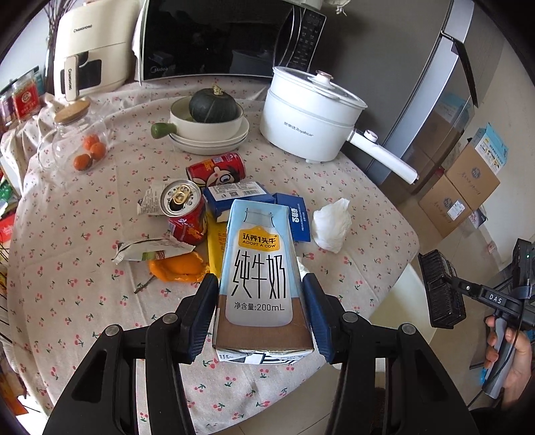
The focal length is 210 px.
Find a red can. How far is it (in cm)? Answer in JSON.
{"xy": [225, 168], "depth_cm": 29.6}
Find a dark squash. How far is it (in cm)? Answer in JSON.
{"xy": [210, 104], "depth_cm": 32.6}
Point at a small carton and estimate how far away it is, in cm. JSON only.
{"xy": [260, 325], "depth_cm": 8.8}
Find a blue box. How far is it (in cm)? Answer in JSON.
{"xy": [300, 227], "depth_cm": 29.1}
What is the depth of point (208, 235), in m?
0.26
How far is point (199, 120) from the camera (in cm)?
34.7
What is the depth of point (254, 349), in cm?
8.0
